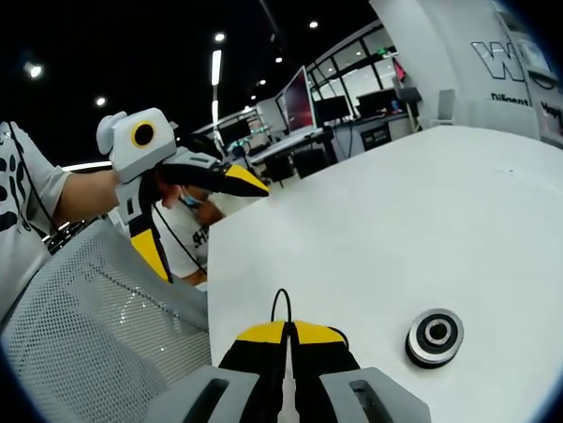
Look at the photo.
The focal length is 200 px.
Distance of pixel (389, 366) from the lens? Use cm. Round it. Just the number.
9
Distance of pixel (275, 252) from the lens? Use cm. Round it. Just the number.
28
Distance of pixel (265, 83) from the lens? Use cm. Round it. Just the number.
388
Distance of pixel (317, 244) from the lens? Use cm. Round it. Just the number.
26
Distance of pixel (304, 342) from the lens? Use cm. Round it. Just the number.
7
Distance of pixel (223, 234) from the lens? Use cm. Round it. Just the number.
43
